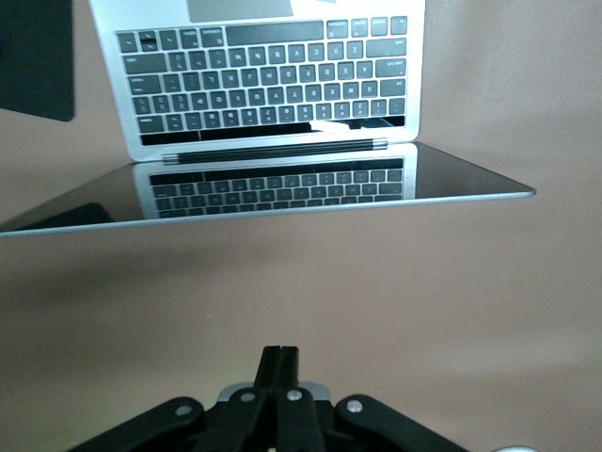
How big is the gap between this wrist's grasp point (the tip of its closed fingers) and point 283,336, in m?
0.326

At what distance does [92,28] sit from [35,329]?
0.361 m

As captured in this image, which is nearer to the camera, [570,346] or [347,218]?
[347,218]

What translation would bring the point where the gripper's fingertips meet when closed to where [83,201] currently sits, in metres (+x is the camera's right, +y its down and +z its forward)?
(-0.159, -0.085, 0.114)

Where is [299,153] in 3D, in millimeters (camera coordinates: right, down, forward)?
(-5, -79, 381)

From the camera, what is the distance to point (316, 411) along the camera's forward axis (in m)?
0.113

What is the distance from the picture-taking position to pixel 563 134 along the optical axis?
1.316 feet

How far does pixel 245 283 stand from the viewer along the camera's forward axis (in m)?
0.447

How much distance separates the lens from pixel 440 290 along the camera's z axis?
1.539 ft

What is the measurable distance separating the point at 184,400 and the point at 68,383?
49.4cm

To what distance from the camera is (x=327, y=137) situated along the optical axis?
38.1 centimetres

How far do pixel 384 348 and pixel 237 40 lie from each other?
0.413 m

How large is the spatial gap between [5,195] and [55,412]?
0.317m

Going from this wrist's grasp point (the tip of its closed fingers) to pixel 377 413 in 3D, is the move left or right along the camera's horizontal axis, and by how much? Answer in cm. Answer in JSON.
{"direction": "right", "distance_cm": 3.2}

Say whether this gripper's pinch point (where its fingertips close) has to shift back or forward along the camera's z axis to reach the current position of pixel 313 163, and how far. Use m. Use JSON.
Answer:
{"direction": "forward", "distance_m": 0.180}

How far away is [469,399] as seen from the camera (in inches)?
21.52

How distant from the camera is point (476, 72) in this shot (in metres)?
0.371

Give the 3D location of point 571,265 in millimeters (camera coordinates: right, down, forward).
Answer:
(346, 45, 467)

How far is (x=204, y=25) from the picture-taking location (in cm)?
33.4

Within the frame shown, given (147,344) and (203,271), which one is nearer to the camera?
(203,271)

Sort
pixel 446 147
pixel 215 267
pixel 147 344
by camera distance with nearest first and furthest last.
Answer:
pixel 446 147 → pixel 215 267 → pixel 147 344

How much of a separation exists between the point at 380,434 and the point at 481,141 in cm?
38.0

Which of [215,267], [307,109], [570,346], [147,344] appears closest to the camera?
[307,109]

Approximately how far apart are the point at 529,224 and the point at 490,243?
5.0cm

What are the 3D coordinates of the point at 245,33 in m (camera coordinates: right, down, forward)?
(-0.055, -0.184, 0.338)

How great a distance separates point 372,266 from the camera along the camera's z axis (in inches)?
17.67

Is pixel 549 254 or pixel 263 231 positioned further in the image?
pixel 549 254
